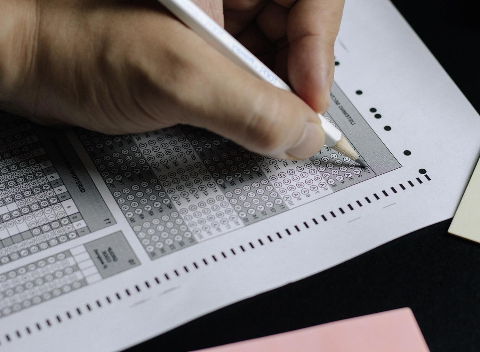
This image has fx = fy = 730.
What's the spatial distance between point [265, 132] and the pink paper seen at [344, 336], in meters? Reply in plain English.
The actual distance between point [265, 132] and the pink paper seen at [344, 336] is close to 0.072 meters.
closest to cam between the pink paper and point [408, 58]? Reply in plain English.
Looking at the pink paper and point [408, 58], the camera sits closer to the pink paper.
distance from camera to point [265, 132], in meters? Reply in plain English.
From the lens, point [265, 132] is about 0.237 meters away.
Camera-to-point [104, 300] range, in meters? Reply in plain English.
Point [104, 300] is at a depth of 0.240 meters.
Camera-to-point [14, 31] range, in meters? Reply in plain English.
The distance between the lens and point [14, 31] is 0.251 meters.
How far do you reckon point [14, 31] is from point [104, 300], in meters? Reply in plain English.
Point [14, 31] and point [104, 300] are 0.097 meters apart.
